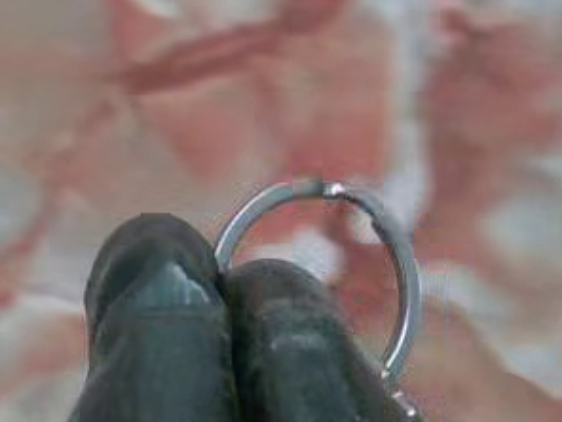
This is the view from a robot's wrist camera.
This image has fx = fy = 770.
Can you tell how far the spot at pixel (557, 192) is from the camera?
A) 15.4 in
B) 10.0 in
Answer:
B) 10.0 in
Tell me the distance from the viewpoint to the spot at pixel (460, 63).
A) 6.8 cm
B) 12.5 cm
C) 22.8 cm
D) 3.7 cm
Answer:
C) 22.8 cm
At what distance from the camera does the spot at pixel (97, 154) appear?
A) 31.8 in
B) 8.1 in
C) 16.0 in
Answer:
B) 8.1 in
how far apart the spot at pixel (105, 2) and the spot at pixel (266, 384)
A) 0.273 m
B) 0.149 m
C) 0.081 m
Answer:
B) 0.149 m
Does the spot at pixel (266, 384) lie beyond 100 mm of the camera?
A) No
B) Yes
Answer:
A) No
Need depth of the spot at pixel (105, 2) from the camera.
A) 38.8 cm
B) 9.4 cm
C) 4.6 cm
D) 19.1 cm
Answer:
D) 19.1 cm
